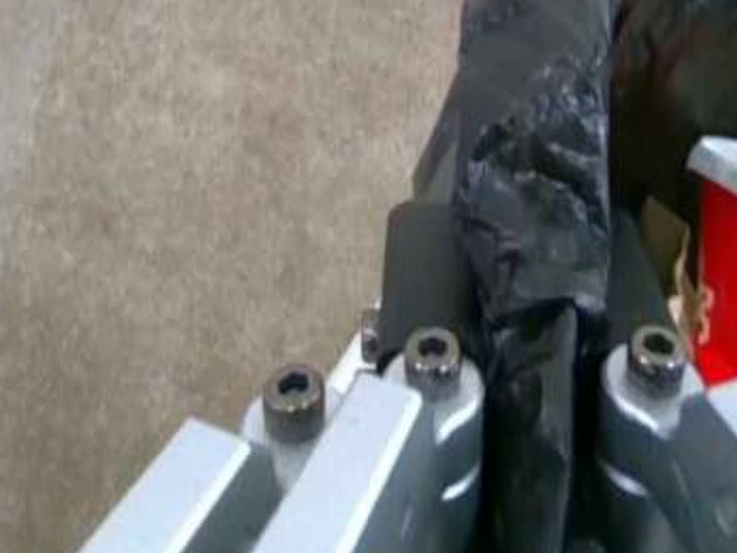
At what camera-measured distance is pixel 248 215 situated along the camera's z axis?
0.602 meters

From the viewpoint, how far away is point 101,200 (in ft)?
1.860

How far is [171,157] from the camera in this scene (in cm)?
59.9

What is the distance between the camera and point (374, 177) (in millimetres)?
656

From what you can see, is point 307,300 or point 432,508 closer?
point 432,508

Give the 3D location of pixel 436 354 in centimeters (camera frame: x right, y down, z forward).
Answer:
(1.0, 0.8, 10.0)

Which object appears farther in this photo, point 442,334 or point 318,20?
point 318,20

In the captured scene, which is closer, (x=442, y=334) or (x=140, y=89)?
(x=442, y=334)

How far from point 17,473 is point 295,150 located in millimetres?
288

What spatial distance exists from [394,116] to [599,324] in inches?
23.81

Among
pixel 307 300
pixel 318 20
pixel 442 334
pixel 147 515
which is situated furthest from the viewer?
pixel 318 20

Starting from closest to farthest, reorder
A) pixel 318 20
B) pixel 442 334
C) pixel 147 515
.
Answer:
pixel 147 515
pixel 442 334
pixel 318 20

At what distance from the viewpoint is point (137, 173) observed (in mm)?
584

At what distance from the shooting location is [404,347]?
4.02 inches

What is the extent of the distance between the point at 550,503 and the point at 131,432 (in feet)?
1.521

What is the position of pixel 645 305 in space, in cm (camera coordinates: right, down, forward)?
(4.3, 0.3, 10.5)

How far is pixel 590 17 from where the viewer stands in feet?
0.370

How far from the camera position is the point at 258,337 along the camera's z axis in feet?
1.857

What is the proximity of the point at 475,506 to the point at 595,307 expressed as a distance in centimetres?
2.7

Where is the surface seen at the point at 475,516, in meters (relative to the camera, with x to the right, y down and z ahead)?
(0.015, 0.025, 0.101)

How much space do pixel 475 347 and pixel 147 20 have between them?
60.5 centimetres

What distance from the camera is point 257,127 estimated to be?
636 mm
